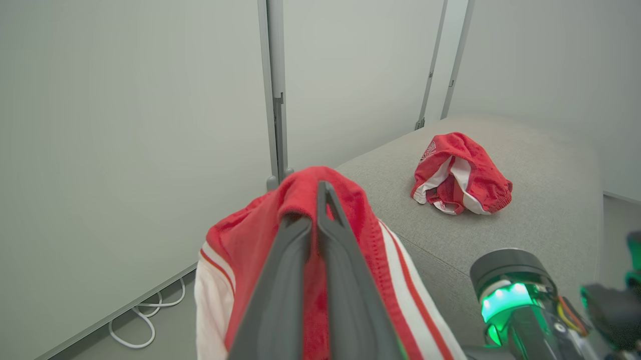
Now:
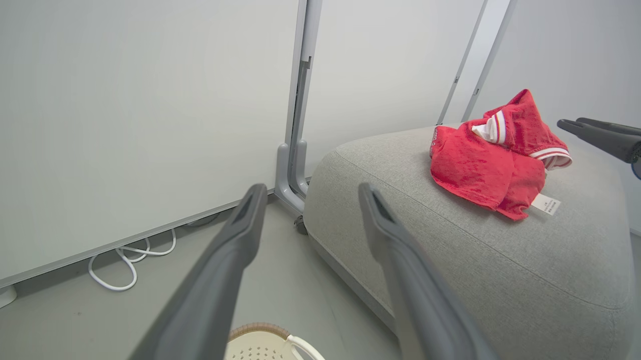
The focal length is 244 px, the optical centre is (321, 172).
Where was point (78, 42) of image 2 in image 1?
[59, 140]
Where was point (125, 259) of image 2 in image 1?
[141, 315]
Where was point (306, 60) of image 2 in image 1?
[278, 96]
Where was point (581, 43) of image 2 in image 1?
[544, 25]
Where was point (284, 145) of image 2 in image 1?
[272, 177]
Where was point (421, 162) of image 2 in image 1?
[397, 189]
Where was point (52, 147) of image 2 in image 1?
[56, 236]
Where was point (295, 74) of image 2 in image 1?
[270, 110]
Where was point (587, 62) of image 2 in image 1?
[552, 43]
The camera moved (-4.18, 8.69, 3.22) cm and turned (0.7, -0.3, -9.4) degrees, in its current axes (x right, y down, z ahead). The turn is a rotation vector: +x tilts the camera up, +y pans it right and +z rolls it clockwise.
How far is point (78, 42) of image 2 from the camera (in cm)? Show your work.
In image 1: (59, 140)
Lens distortion: too large to triangulate
Depth ≈ 36.4 cm
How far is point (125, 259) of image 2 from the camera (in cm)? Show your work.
In image 1: (141, 315)
Lens distortion: too large to triangulate
Depth ≈ 58.2 cm
